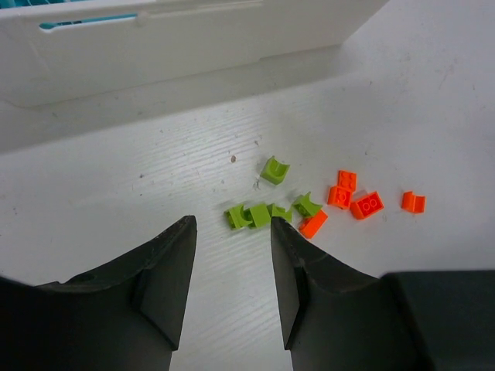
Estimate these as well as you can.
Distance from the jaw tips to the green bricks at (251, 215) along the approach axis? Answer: 4.2 centimetres
